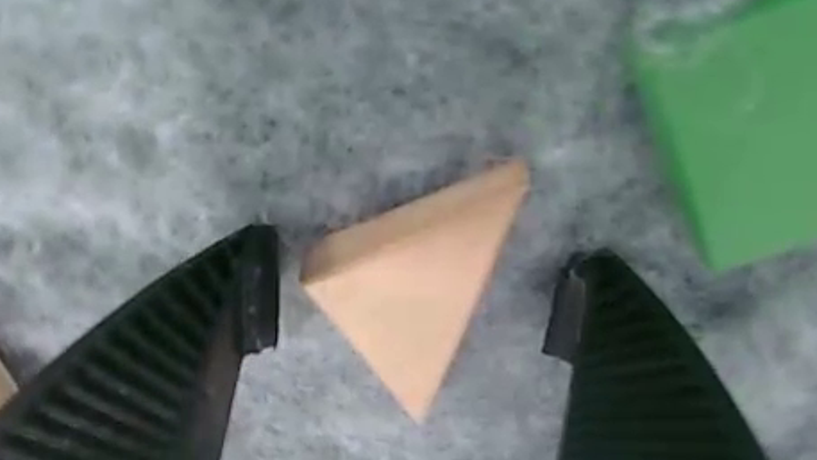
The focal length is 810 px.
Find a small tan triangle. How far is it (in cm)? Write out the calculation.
Position in the image: (417, 276)
Endpoints: (340, 231), (479, 295)
Span in the image = sqrt((479 - 340)**2 + (295 - 231)**2) = 153 px
True span ~ 2.1 cm
Distance = focal length * true span / span in the image = 810 * 2.1 / 153 = 11.1 cm
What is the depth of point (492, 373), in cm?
12.8
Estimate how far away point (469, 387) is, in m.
0.130
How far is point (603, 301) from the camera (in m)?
0.103
